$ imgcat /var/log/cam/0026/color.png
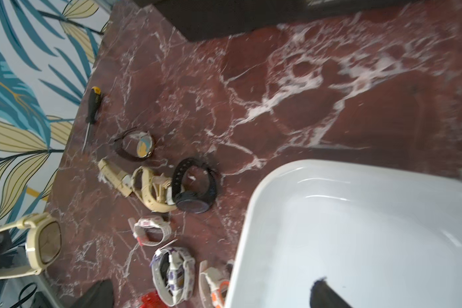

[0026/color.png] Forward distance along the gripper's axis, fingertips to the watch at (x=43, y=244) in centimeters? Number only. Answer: 6.3
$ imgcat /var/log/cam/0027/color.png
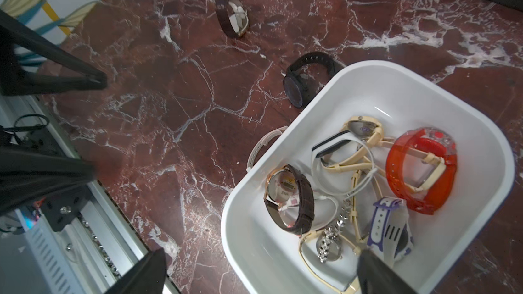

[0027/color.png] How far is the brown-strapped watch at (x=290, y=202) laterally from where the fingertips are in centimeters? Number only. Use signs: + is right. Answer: 3.5
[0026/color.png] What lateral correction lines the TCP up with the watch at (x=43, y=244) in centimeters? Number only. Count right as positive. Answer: -12.6
